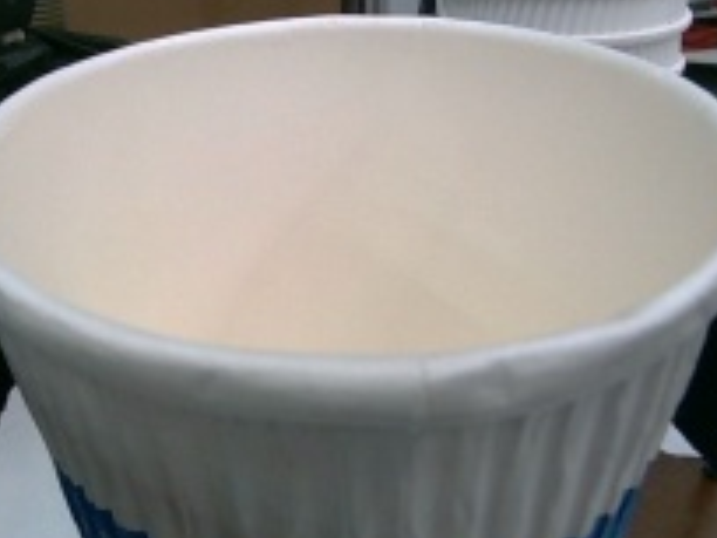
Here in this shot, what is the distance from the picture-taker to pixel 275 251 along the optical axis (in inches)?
4.89

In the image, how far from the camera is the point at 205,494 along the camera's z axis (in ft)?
0.188

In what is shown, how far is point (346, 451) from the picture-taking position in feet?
0.172

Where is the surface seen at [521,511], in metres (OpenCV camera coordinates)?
(0.012, 0.018, 0.062)

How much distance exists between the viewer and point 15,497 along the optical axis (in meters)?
0.300

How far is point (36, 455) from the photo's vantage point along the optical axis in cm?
32.0

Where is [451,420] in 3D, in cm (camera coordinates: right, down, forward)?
(0.6, 1.0, 5.1)

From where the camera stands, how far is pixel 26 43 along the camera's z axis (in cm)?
29.8

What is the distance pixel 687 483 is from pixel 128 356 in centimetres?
29.3

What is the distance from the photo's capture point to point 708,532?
0.280 metres

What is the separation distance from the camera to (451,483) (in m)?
0.056

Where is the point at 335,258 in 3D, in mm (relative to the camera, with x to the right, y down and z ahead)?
(-4, -2, 127)

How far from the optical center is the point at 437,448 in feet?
0.175

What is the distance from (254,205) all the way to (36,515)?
0.768 feet
